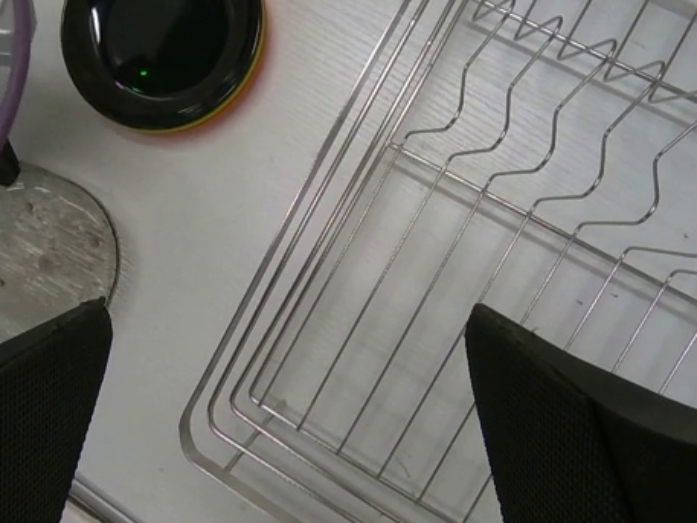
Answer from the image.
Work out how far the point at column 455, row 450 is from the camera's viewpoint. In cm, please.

40.9

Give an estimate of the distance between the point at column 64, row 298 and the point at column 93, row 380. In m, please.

0.346

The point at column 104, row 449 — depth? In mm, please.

441

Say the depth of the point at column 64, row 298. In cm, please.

44.4

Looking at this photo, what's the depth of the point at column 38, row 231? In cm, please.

44.7

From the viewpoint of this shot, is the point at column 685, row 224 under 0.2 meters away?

No.

